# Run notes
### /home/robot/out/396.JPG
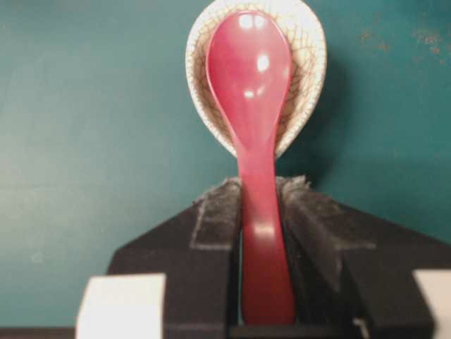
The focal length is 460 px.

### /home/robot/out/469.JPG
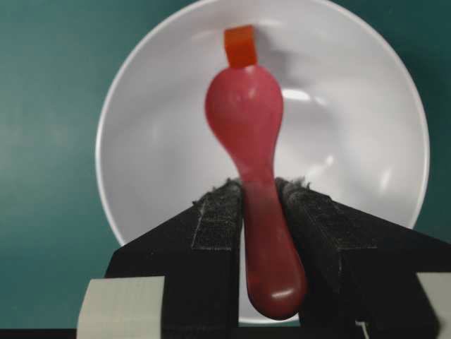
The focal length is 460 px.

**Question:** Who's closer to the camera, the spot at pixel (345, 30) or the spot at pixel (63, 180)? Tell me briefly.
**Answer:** the spot at pixel (345, 30)

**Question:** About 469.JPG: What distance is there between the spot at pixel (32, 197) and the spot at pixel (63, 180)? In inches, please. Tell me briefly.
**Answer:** Looks like 1.0 inches.

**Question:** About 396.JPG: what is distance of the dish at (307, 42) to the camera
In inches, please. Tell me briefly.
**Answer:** The camera is 8.4 inches from the dish at (307, 42).

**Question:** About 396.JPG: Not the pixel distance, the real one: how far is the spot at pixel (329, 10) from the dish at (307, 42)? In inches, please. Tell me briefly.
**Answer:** The distance is about 1.9 inches.

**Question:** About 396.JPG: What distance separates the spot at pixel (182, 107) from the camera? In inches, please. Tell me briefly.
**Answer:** Looks like 9.2 inches.

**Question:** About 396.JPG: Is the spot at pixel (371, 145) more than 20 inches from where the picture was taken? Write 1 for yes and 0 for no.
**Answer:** 0

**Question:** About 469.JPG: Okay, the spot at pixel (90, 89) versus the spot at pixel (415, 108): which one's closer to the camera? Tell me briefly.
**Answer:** The spot at pixel (415, 108) sits closer.

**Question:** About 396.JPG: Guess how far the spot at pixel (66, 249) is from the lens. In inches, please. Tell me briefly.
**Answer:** I'd estimate 8.2 inches.

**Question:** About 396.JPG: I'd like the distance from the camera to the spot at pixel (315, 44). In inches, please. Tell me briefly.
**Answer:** Around 8.2 inches.

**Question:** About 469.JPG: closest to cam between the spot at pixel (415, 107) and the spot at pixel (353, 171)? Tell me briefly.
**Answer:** Pretty sure it's the spot at pixel (415, 107).

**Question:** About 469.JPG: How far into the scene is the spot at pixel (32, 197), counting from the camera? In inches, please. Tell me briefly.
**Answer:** The depth is 12.3 inches.

